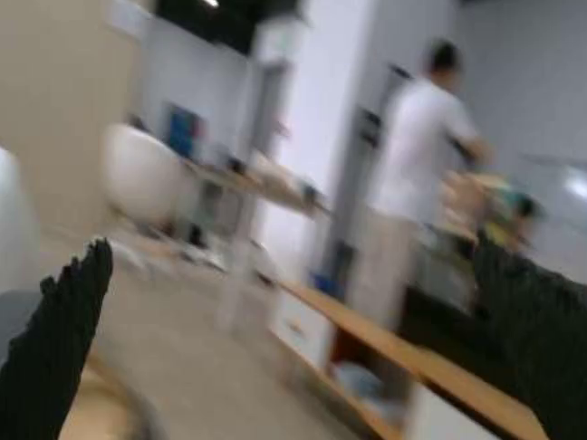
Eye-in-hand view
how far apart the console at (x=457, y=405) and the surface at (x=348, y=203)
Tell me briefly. Looks like 2.86 metres.
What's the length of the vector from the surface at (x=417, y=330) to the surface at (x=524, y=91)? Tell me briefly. 3.03 metres or so.
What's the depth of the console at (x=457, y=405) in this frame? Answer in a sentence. It's 1.44 metres away.
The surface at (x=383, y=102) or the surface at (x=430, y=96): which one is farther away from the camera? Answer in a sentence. The farther one is the surface at (x=383, y=102).
